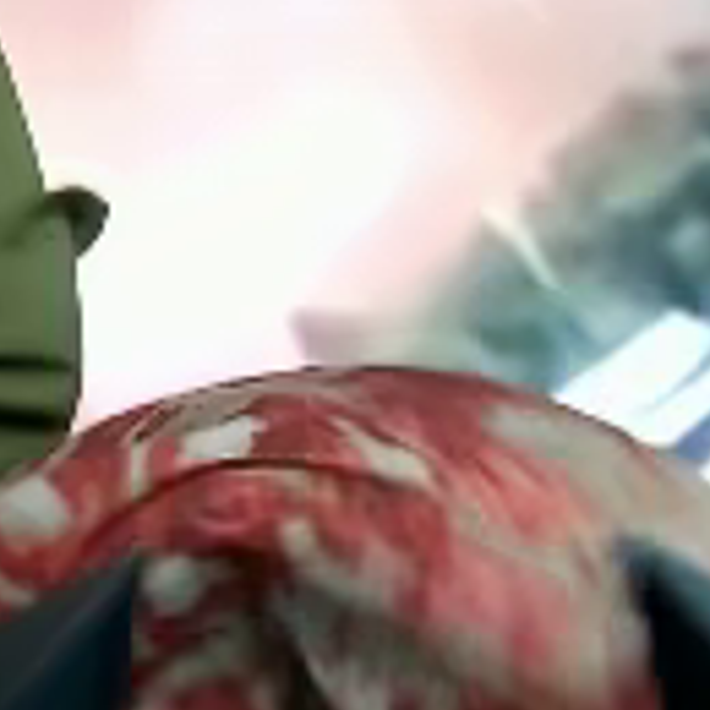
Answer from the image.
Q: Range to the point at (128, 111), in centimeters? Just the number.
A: 47.7
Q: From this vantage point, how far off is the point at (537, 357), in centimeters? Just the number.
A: 46.9
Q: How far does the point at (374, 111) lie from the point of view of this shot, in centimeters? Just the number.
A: 49.1
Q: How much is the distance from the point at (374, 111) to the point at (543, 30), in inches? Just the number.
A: 3.0
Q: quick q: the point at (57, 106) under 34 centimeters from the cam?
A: No.
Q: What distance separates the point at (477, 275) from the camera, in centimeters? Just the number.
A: 47.7
